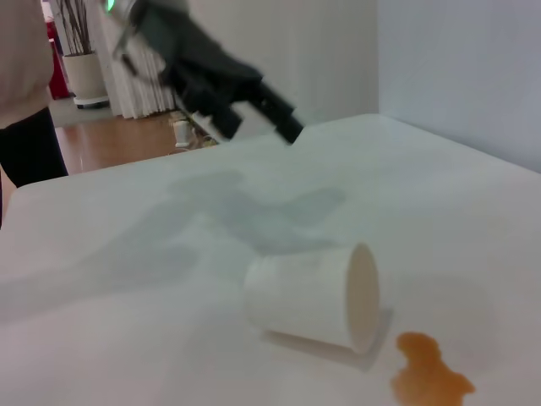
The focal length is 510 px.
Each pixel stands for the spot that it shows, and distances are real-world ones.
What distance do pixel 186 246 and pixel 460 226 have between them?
0.880 feet

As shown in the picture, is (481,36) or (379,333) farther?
(481,36)

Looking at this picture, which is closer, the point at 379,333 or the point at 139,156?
the point at 379,333

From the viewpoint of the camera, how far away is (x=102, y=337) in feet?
1.302

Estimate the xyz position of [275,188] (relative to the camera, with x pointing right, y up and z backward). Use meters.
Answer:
(-0.001, 0.020, -0.627)

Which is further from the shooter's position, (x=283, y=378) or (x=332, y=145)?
(x=332, y=145)

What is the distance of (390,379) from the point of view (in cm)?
32.7

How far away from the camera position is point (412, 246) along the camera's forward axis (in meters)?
0.470

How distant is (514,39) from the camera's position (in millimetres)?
571

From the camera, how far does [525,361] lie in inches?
12.95

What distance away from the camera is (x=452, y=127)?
0.698m

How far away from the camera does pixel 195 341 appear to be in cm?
38.2

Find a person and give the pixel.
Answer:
(25, 101)

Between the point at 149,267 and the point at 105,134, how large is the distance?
2.699m

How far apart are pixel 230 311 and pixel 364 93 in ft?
2.931

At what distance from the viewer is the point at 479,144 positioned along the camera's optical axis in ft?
2.170

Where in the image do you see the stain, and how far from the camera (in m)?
(423,377), 0.326 m

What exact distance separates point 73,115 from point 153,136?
92.2 centimetres

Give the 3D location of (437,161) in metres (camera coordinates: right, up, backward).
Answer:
(0.201, 0.053, -0.640)
